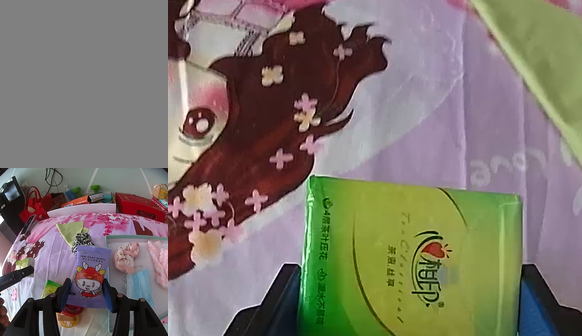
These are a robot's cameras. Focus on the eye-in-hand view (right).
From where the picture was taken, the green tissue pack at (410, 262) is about 0.102 m away.
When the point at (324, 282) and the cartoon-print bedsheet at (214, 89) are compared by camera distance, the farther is the cartoon-print bedsheet at (214, 89).
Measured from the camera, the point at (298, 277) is 0.106 m away.
